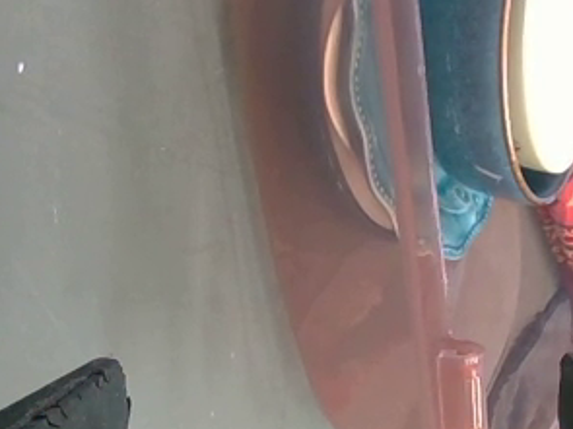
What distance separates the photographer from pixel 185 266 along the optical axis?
0.31m

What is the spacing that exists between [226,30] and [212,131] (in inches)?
1.74

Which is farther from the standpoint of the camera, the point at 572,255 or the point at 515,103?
the point at 572,255

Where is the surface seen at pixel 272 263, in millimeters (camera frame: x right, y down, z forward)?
(-6, 23, 361)

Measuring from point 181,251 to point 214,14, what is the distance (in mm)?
100

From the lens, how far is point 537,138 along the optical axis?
1.142ft

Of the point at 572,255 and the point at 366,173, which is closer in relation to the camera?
the point at 366,173

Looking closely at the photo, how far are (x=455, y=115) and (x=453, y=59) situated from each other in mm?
24

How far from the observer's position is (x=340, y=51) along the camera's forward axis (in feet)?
1.06

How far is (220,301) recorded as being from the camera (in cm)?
33.0

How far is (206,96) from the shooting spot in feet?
1.06

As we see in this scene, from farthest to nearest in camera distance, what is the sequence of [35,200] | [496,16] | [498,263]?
1. [498,263]
2. [496,16]
3. [35,200]

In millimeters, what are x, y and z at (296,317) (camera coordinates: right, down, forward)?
(5, 51, 373)

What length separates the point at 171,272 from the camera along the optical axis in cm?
30.5

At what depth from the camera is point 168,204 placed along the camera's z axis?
0.30m

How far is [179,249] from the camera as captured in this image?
1.015 ft

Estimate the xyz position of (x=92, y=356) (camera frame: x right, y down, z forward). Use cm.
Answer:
(-6.9, 5.1, 27.2)

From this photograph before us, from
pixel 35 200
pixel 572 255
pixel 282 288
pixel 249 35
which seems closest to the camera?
pixel 35 200

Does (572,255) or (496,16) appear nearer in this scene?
(496,16)

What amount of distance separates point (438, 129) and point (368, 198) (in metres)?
0.04

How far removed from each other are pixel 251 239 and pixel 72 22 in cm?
12.4

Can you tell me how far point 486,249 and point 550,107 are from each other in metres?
0.25

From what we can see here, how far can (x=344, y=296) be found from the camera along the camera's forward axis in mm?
400
